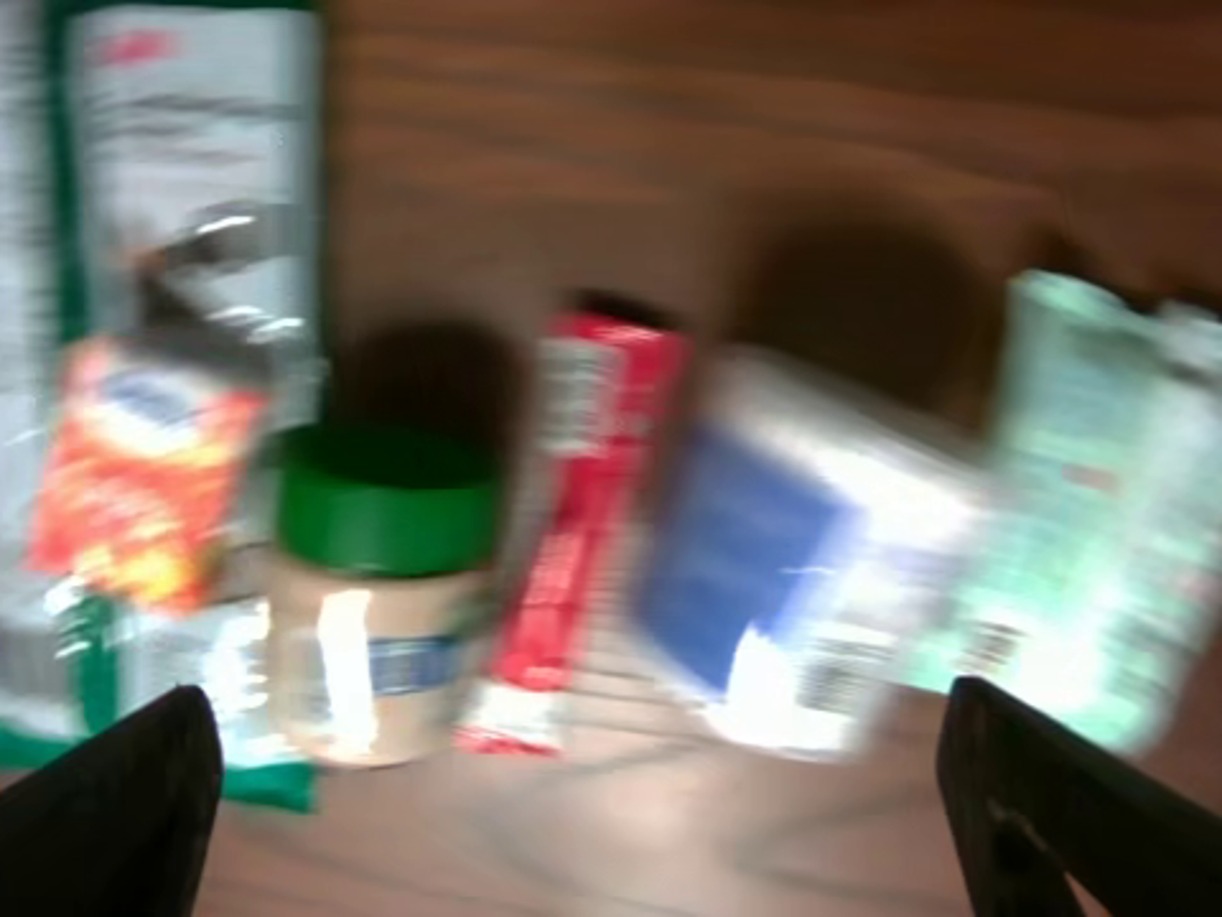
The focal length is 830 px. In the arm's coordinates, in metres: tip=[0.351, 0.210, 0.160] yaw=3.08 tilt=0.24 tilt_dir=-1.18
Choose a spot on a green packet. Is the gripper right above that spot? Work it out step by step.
Green packet: at (1174, 411)
Going straight down, the gripper lands at: (622, 460)
Offset right in the image ≈ 0.144 m
Offset up in the image ≈ 0.022 m
Image right, in the arm's axes = (cos(yaw), sin(yaw)) = (cos(3.08), sin(3.08)) = (-0.998, 0.062)
Image up, in the arm's axes = (-sin(yaw), cos(yaw)) = (-0.062, -0.998)
Move = offset right · image right + offset up · image up = 0.144 · (-0.998, 0.062) + 0.022 · (-0.062, -0.998) = (-0.145, -0.013) m
Goal = tip + move = (0.351, 0.210) + (-0.145, -0.013) = (0.206, 0.197) m
Length of the move = √((-0.145)² + (-0.013)²) = 0.146 m
Lined up (within 0.02 m)? 0.146 ≥ 0.02, so no
